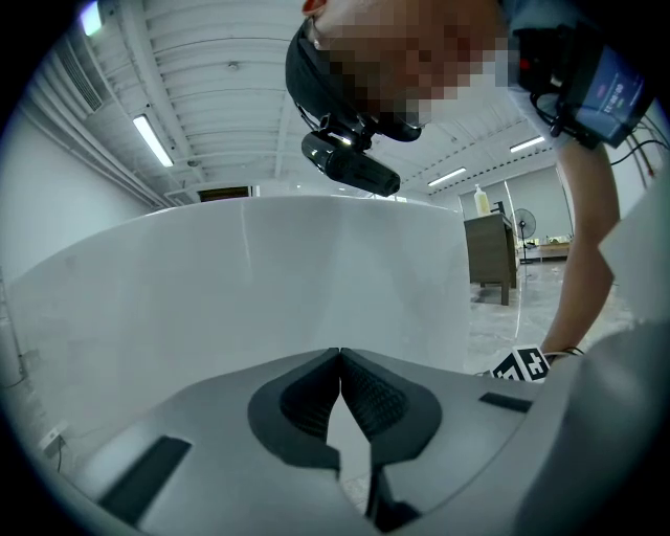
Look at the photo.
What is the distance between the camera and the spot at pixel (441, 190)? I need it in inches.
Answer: 197.2 inches.
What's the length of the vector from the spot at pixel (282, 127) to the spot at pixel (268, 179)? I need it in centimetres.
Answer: 150.7 centimetres.
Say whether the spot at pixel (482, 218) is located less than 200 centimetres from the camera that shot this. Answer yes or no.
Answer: Yes.
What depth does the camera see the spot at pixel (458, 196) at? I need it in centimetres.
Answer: 460.3 centimetres.
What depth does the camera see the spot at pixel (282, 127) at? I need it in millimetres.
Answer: 1883 millimetres.
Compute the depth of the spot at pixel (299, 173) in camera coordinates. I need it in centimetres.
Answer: 351.3 centimetres.
